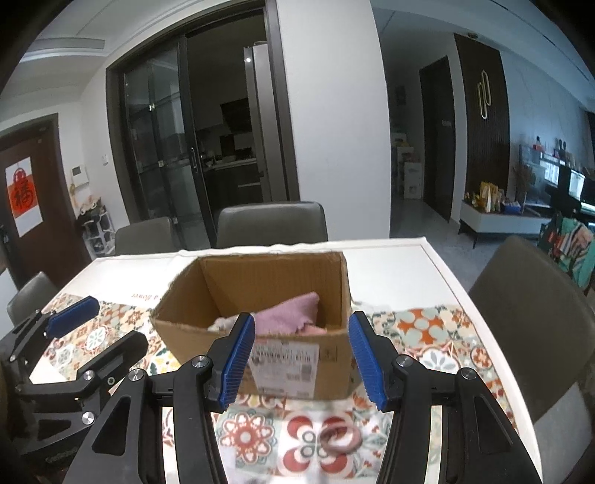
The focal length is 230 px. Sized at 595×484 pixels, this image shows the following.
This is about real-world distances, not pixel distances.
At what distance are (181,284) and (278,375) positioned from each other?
0.603 feet

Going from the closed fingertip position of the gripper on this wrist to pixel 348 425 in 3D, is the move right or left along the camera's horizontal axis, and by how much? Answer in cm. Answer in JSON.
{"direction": "right", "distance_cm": 5.5}

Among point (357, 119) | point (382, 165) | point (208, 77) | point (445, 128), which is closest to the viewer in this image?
point (357, 119)

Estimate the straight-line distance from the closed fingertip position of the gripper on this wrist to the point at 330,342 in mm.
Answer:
75

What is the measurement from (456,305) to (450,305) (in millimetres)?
14

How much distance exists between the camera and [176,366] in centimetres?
32.3

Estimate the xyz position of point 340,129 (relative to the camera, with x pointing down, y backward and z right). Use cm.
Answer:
(-74.0, -117.3, 23.2)

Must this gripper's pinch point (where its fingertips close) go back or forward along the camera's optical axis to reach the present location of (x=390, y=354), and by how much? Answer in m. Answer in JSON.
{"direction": "back", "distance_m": 0.046}

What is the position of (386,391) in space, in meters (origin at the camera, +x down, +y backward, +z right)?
(0.047, -0.067, 0.030)

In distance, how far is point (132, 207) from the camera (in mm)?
1607

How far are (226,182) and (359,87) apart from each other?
107.09 inches

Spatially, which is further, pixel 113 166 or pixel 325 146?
pixel 113 166

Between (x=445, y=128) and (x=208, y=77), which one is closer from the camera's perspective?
(x=445, y=128)

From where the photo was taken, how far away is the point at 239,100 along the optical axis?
278.8cm

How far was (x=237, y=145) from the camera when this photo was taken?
10.693ft

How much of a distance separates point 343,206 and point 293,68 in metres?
0.93

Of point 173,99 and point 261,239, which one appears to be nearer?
point 261,239

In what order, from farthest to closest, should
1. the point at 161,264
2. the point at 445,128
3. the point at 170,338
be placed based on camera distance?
the point at 445,128 > the point at 161,264 > the point at 170,338

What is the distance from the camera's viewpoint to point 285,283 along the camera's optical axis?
338 millimetres

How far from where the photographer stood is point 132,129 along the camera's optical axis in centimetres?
130.7

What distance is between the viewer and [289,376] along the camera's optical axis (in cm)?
22.9

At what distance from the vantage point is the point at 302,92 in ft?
3.55

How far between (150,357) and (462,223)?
2.71 m

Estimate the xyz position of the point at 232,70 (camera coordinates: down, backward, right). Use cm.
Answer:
(-280.2, -250.1, -102.3)

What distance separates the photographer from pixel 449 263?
1.69m

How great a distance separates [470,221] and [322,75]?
1.87 metres

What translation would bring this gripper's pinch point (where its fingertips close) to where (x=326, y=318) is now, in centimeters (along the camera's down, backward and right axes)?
(6.4, -23.5, 4.1)
